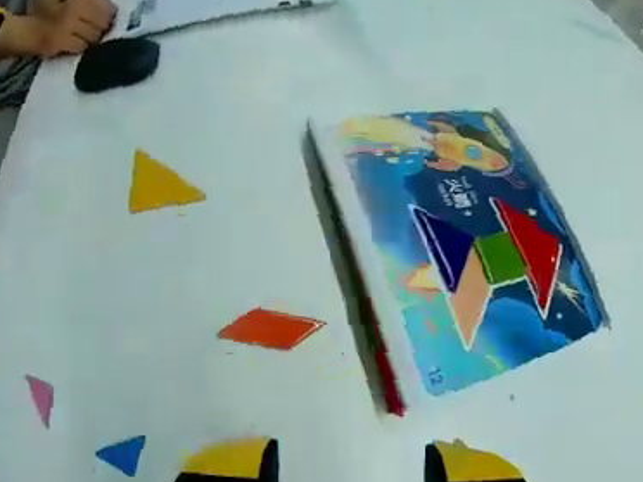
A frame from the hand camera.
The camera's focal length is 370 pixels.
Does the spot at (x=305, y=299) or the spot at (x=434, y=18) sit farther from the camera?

spot at (x=434, y=18)

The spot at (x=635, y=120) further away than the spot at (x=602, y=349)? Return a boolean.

true

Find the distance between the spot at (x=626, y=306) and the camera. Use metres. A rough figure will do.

0.23

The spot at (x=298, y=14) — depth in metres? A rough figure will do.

0.36

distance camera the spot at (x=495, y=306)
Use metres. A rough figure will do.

0.20

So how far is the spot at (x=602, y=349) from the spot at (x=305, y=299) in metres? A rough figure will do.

0.23

